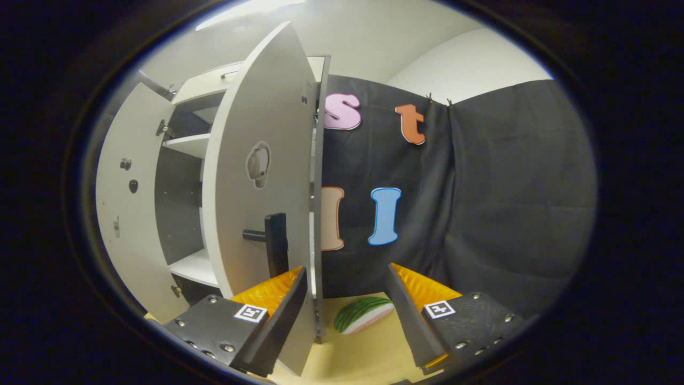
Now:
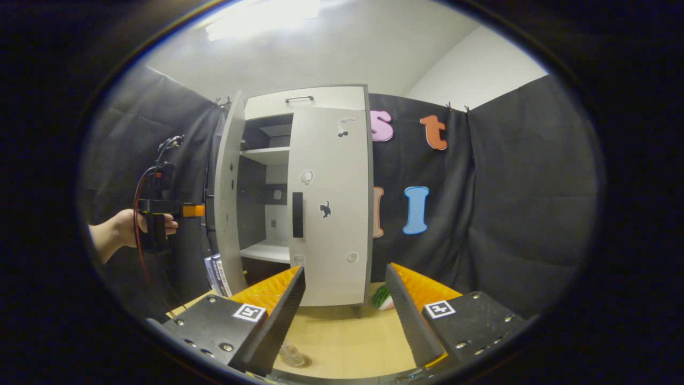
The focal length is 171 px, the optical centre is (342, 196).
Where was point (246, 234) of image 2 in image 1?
[171, 245]
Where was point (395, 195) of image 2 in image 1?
[359, 198]
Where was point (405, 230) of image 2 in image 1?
[370, 240]
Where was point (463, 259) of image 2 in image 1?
[438, 269]
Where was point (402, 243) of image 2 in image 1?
[366, 256]
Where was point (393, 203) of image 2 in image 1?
[356, 207]
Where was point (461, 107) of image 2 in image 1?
[443, 100]
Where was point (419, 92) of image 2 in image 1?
[397, 82]
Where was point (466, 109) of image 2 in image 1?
[448, 102]
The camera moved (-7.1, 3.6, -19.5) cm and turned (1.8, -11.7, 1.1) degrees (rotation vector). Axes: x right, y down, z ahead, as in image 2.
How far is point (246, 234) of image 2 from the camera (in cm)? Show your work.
Match in image 1: (171, 245)
Lens distortion: too large to triangulate
Depth ~ 62.9 cm
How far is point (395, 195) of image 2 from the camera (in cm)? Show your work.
Match in image 1: (359, 198)
Lens distortion: small
With the camera's turn undone = (359, 198) rotated by (-1.8, 11.7, -1.1) degrees = (396, 203)
Shift in y = 203 - 195 = 8 px, too small to triangulate
Depth ~ 92.3 cm
